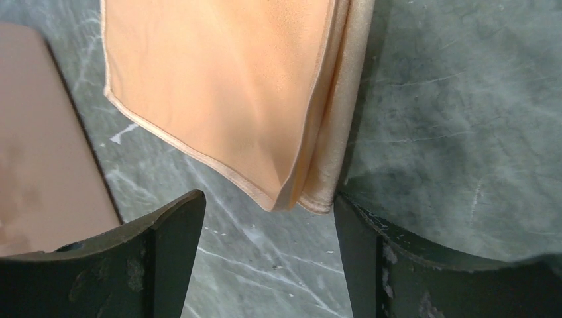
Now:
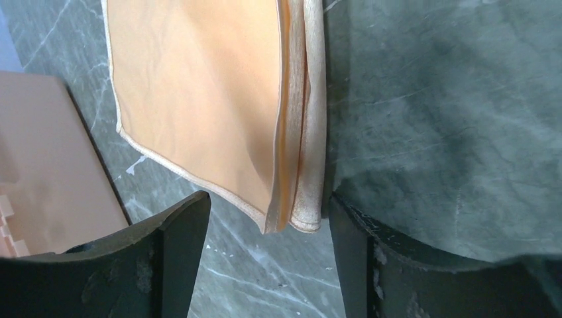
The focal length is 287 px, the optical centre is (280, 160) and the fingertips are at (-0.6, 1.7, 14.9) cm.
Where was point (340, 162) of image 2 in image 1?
[357, 144]
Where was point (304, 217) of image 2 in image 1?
[316, 197]
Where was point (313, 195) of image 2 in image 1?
[330, 175]
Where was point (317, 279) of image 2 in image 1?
[316, 262]
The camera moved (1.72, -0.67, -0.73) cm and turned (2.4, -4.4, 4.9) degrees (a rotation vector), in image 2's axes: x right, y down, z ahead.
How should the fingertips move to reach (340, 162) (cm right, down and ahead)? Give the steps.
In image 1: (357, 144)
Lens distortion: small
With the camera's turn undone = (357, 144) rotated by (-2.4, 4.4, -4.9) degrees = (380, 148)
Parallax in x = 380 - 340 = 40 px
Pixels from centre = 380 - 280 = 100 px
Depth = (focal length * move right - pixels from centre * move ahead) / parallax = (287 * 1.72 - 100 * (-0.73)) / 40 = (493.64 - (-73)) / 40 = 566.64 / 40 = 14.2 cm
Right of the camera = (x - centre x) * depth / focal length = (340 - 280) * 14.2 / 287 = 3.0 cm
Down from the camera = (y - centre y) * depth / focal length = (162 - 160) * 14.2 / 287 = 0.1 cm
From the fingertips = (right, down, depth) - fingertips = (3.0, 0.1, 14.2) - (-0.6, 1.7, 14.9) = (3.6, -1.6, -0.7) cm
Between the fingers? maybe
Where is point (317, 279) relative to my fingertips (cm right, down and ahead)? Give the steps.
In image 1: (316, 262)
Lens distortion: small
With the camera's turn undone = (316, 262) rotated by (-2.4, 4.4, -4.9) degrees = (349, 273)
Parallax in x = 349 - 317 = 32 px
Pixels from centre = 349 - 280 = 69 px
Depth = (focal length * move right - pixels from centre * move ahead) / parallax = (287 * 1.72 - 69 * (-0.73)) / 32 = (493.64 - (-50.37)) / 32 = 544.01 / 32 = 17.0 cm
Right of the camera = (x - centre x) * depth / focal length = (317 - 280) * 17.0 / 287 = 2.2 cm
Down from the camera = (y - centre y) * depth / focal length = (279 - 160) * 17.0 / 287 = 7.0 cm
From the fingertips = (right, down, depth) - fingertips = (2.2, 7.0, 17.0) - (-0.6, 1.7, 14.9) = (2.8, 5.3, 2.1) cm
Between the fingers? no
